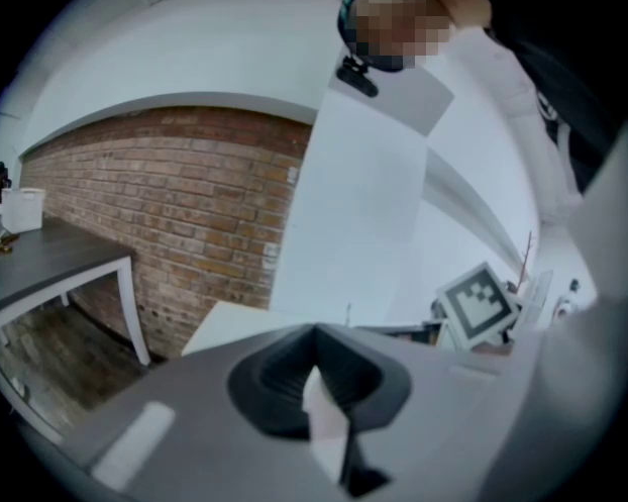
* **depth to the surface at (419,217):** 67.4 cm
* **the surface at (199,308)/the surface at (328,258) closer to camera:** the surface at (328,258)
* **nearer item, the surface at (428,324) vs the surface at (340,212):** the surface at (428,324)
* **distance from the surface at (428,324) to the surface at (181,327):** 93.1 cm
